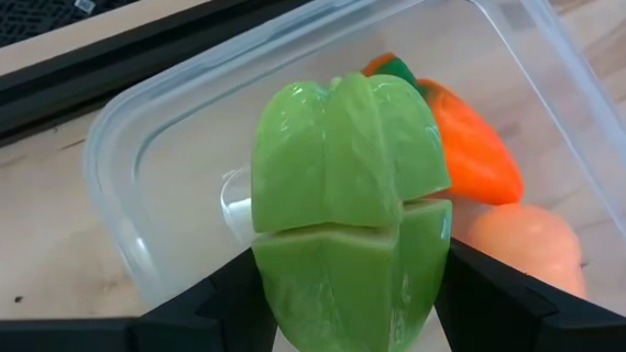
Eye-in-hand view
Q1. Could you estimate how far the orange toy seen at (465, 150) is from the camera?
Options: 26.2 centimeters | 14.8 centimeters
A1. 14.8 centimeters

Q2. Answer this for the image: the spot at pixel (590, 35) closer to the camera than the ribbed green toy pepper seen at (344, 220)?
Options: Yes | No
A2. No

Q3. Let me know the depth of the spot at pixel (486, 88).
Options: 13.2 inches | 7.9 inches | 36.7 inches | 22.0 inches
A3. 7.9 inches

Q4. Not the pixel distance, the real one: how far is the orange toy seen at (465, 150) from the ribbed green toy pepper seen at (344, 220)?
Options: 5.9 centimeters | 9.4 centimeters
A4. 9.4 centimeters

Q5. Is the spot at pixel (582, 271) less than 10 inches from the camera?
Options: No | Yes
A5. Yes

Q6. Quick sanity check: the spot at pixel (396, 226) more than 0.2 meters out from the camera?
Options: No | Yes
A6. No

